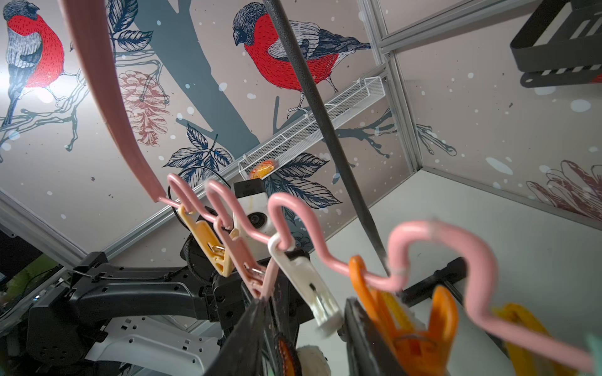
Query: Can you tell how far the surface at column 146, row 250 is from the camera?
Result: That's 625 mm.
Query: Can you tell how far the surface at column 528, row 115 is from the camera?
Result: That's 449 mm.
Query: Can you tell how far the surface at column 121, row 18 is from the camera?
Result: That's 472 mm.
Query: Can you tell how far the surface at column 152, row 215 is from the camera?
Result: That's 604 mm.
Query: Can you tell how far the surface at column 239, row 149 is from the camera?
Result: That's 632 mm.
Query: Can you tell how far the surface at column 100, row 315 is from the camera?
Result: That's 290 mm.
